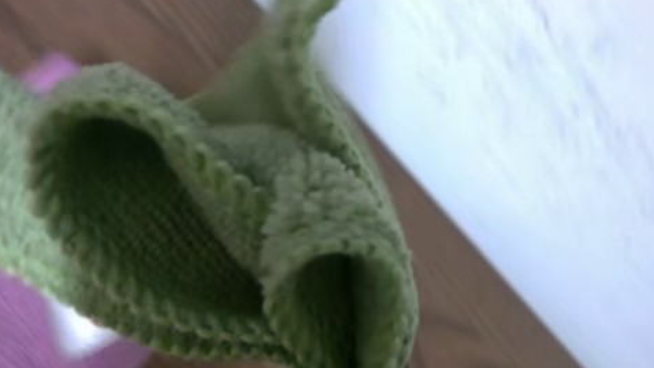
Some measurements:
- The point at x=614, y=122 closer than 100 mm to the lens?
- nope
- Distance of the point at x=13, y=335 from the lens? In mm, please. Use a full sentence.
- Looking through the camera, the point at x=13, y=335 is about 170 mm away.
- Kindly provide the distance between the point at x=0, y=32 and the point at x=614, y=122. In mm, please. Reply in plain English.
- Straight-line distance, the point at x=0, y=32 to the point at x=614, y=122: 349 mm.
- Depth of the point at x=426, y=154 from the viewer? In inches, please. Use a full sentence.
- The point at x=426, y=154 lies at roughly 14.5 in from the camera.
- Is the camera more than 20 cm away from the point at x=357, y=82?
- yep
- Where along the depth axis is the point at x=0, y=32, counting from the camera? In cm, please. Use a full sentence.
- The point at x=0, y=32 lies at roughly 21.9 cm from the camera.
